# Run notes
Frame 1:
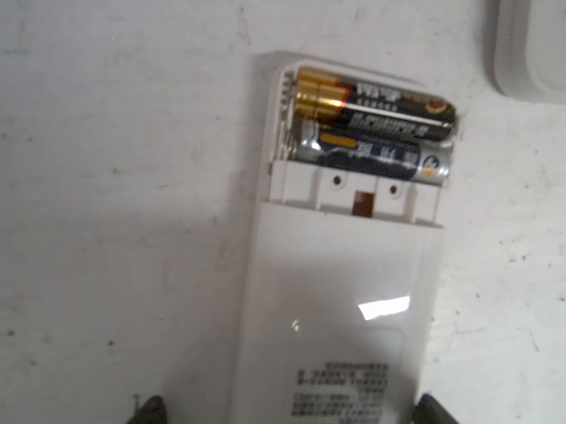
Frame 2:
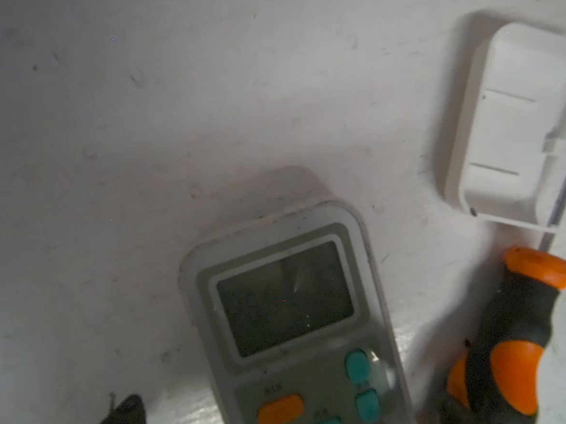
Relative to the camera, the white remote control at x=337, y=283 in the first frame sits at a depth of 9 cm.
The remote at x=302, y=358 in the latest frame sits 10 cm from the camera.
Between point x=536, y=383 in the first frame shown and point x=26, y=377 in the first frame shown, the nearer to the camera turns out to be point x=26, y=377 in the first frame shown.
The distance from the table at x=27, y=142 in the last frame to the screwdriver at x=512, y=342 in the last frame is 16 cm.
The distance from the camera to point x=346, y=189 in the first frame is 8 cm.
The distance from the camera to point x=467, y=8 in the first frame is 9 cm.
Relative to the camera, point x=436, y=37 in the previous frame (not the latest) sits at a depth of 9 cm.
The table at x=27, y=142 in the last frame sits 10 cm from the camera.
